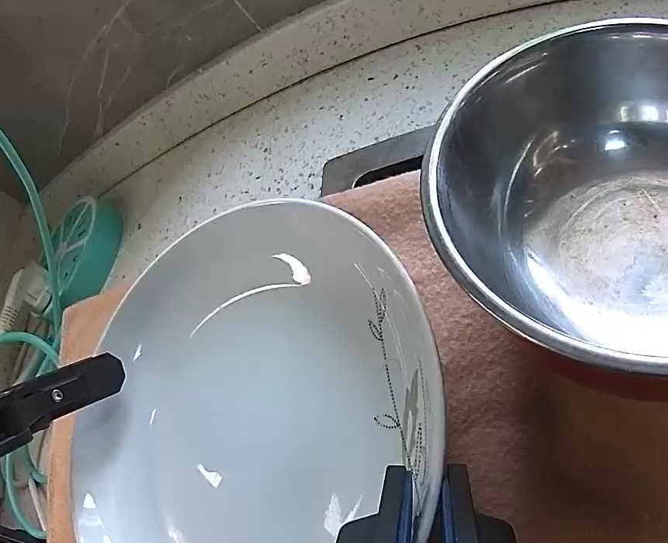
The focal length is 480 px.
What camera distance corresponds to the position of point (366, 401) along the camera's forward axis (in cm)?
15.2

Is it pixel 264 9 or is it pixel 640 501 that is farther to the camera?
pixel 264 9

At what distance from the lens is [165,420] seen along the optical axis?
0.654 feet

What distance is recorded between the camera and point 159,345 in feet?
0.69

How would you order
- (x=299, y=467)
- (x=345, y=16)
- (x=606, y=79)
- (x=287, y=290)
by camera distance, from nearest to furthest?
(x=606, y=79) → (x=299, y=467) → (x=287, y=290) → (x=345, y=16)

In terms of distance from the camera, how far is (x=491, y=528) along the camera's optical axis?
3.23 inches

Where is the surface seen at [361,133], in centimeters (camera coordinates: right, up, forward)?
(1.4, 8.1, 27.5)

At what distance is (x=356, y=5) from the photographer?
10.98 inches

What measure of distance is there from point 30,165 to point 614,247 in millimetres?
512

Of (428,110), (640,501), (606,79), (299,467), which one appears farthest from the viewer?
(428,110)

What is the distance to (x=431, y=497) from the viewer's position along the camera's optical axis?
0.333ft

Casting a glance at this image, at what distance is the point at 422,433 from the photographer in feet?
0.39

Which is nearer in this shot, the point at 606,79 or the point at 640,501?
the point at 640,501

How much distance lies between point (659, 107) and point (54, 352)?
1.198 ft

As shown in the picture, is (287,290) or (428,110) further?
(428,110)

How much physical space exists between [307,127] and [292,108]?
1.27 inches

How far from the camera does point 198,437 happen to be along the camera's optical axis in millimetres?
187

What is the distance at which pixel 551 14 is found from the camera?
250 mm

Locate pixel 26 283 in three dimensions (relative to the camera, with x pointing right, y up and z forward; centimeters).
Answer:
(-25.6, 0.3, 33.9)

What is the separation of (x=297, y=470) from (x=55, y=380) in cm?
10.9

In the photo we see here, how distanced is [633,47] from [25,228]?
55.9 centimetres

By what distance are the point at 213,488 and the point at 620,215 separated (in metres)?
0.18

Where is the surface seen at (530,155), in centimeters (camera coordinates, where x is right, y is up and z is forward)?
(5.5, 3.6, 13.0)
